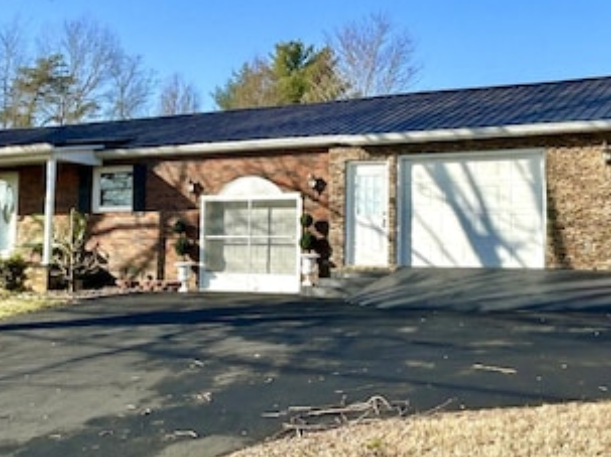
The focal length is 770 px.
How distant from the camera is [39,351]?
8.70 metres

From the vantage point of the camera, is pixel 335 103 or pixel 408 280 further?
pixel 335 103

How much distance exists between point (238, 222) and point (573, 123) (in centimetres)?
634

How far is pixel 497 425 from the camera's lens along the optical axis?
505 centimetres

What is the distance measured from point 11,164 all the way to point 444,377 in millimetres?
13277

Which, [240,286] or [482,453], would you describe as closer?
[482,453]

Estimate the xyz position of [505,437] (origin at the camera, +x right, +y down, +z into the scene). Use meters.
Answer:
(1.17, 1.24, 4.74)

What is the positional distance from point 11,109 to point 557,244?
94.1ft

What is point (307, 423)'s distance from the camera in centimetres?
552

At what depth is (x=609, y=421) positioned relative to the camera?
5.04 meters

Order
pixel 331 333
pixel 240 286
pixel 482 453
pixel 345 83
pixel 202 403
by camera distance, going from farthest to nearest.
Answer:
1. pixel 345 83
2. pixel 240 286
3. pixel 331 333
4. pixel 202 403
5. pixel 482 453

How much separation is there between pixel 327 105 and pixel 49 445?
44.5 ft

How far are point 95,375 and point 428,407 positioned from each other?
10.9 ft

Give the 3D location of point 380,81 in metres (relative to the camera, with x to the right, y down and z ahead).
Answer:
(3.12, -6.30, 33.16)

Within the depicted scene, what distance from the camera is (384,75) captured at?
33.3 meters

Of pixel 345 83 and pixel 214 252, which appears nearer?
pixel 214 252

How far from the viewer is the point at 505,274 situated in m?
12.8

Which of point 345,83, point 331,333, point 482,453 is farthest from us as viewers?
point 345,83

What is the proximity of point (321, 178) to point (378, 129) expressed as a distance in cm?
137

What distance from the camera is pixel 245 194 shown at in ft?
49.8

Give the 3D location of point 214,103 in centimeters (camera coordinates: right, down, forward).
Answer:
(-470, -644, 3907)

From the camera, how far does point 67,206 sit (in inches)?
652

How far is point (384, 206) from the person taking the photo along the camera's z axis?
14133 mm
